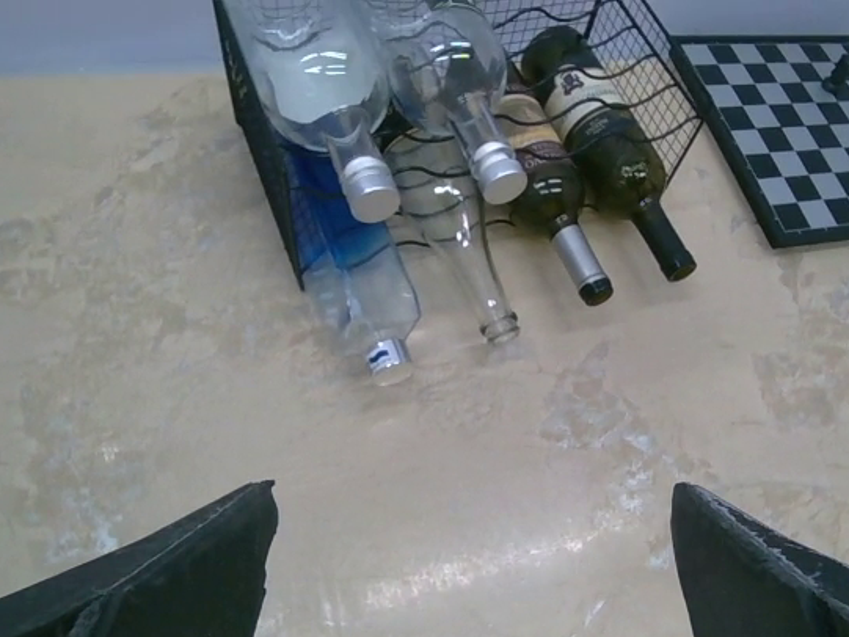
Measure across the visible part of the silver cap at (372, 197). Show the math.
Real size ≈ 4.3 cm
Edges: (357, 157), (382, 220)
Size in pixels = √((382 - 357)² + (220 - 157)²) = 68 px
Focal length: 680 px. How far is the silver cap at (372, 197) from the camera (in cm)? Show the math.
Distance = focal length · real size / size in pixels = 680 · 4.3 / 68 = 43.0 cm
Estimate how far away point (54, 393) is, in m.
0.50
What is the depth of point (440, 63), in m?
0.48
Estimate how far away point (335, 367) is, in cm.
55.4
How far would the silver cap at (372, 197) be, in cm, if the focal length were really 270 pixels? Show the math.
Distance = focal length · real size / size in pixels = 270 · 4.3 / 68 = 17.1 cm
